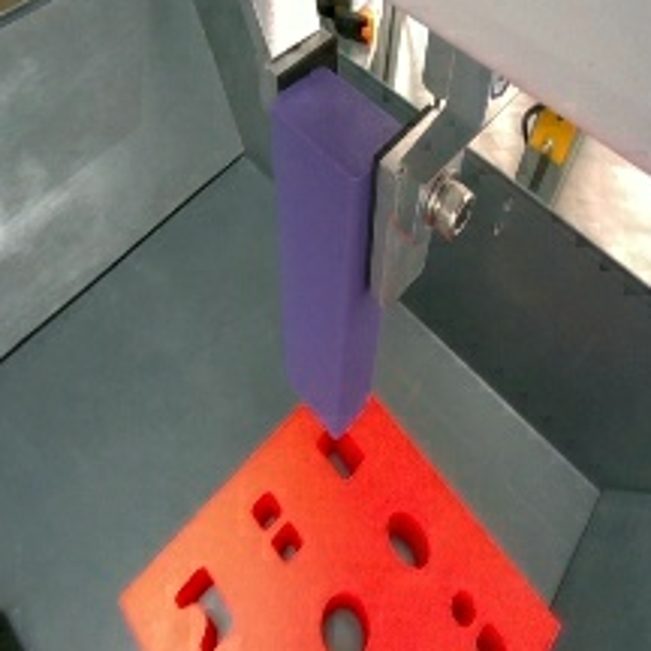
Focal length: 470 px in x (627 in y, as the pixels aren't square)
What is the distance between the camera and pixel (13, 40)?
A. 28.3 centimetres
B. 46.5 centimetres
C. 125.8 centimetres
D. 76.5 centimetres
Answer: B
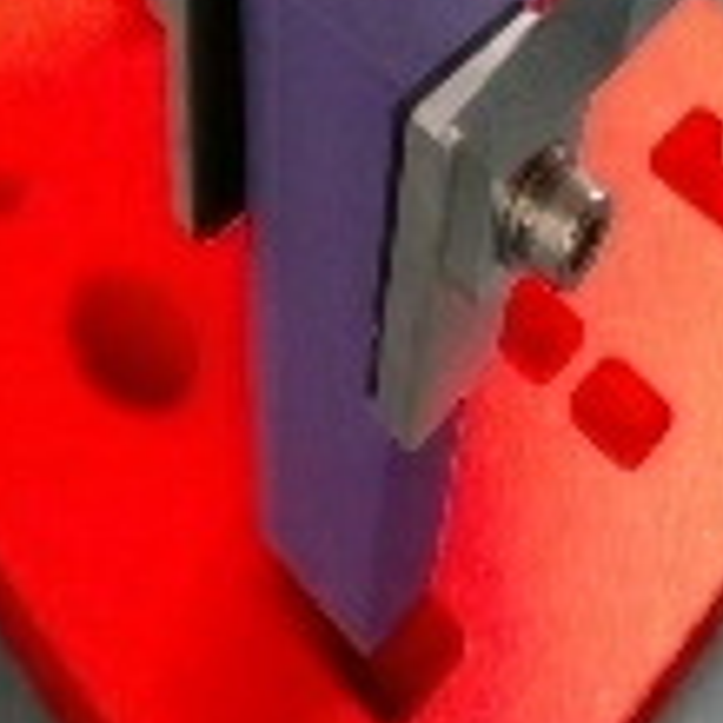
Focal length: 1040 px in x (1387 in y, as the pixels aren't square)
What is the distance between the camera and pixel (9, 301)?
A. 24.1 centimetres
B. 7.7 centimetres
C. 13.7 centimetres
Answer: A
